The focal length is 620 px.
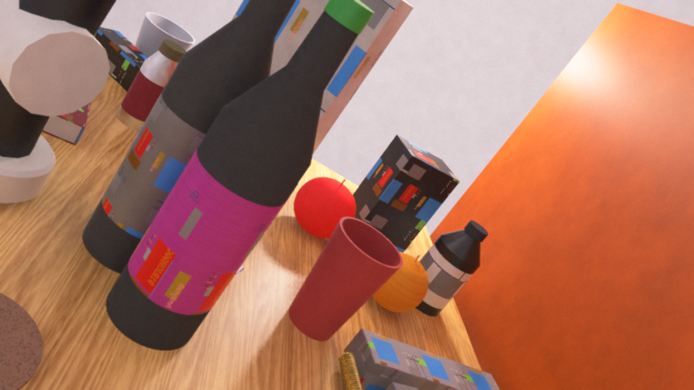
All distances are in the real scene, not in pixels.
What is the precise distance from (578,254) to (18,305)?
24.93 inches

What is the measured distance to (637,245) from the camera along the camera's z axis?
713 millimetres

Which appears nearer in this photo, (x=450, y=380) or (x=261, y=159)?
(x=261, y=159)

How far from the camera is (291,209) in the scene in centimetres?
86.0

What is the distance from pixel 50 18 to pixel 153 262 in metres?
0.20

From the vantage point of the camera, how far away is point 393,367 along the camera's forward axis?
1.990 ft

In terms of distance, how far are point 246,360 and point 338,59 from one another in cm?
27.5

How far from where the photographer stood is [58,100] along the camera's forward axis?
49.5cm

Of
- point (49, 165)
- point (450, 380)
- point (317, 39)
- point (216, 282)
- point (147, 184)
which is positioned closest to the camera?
point (317, 39)

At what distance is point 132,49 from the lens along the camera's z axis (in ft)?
2.89

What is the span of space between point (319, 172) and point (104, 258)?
55.7 centimetres

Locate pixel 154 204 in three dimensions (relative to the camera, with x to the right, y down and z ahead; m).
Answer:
(-0.157, 0.008, 0.509)

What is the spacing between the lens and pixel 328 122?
89.7 cm

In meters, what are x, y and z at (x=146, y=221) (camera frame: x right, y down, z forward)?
(-0.165, 0.022, 0.516)

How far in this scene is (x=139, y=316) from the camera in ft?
1.55

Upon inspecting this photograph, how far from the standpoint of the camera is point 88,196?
1.972 ft

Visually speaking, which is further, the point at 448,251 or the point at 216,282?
the point at 448,251

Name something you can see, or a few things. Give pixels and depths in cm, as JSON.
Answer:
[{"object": "bottle", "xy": [149, 84], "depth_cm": 74.9}, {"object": "cup", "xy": [343, 278], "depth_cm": 59.5}, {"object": "box", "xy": [403, 191], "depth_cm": 85.9}]
